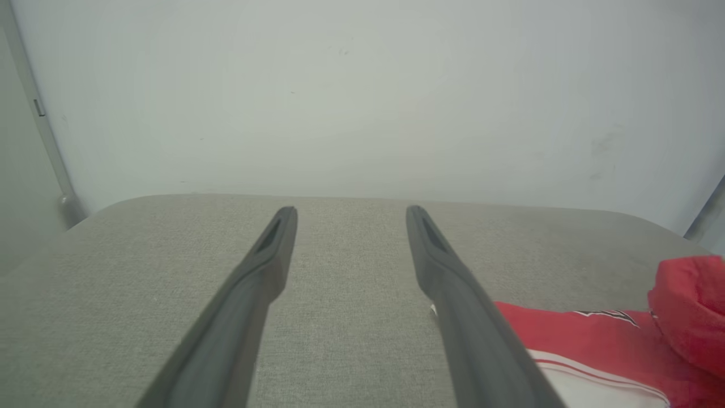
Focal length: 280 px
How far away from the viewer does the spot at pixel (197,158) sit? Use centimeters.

Looks like 65.6 centimeters.

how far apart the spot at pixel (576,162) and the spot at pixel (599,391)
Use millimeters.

The distance is about 728 millimeters.

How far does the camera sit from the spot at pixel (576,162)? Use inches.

That's 30.1 inches.

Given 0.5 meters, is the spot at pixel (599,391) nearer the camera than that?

yes

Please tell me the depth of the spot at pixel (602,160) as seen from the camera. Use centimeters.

Estimated at 77.1 centimeters.

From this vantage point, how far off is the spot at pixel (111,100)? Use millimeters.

The depth is 580 millimeters.

